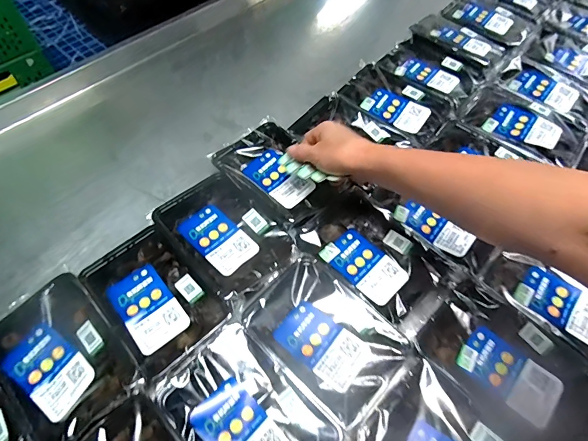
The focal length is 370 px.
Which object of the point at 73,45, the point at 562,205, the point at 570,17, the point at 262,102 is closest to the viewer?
the point at 562,205

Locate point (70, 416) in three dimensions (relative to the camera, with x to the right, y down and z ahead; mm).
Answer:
(-229, 201, 375)

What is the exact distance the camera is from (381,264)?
1.550 feet

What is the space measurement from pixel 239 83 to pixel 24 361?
544 millimetres

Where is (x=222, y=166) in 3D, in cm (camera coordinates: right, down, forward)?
(-10.4, -7.9, 54.5)

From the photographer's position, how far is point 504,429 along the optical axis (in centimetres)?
36.8

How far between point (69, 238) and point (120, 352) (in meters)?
0.215

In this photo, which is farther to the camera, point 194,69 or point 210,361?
point 194,69

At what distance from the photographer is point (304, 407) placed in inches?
15.02

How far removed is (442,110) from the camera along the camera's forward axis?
621 millimetres

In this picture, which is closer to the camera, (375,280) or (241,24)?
(375,280)

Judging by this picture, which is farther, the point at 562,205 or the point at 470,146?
the point at 470,146

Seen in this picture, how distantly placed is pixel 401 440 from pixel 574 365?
211 millimetres

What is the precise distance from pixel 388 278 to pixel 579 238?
0.216 m

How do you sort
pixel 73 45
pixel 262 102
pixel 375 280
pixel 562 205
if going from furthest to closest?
pixel 73 45, pixel 262 102, pixel 375 280, pixel 562 205

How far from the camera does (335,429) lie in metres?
0.370

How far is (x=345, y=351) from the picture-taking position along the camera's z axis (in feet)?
1.344

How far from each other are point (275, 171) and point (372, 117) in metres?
0.186

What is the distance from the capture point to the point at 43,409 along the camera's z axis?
0.378 m

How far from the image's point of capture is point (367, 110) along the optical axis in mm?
619

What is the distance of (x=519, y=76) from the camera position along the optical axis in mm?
677

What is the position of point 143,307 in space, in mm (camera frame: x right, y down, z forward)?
(-178, 103, 435)

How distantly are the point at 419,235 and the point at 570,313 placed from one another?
7.48 inches
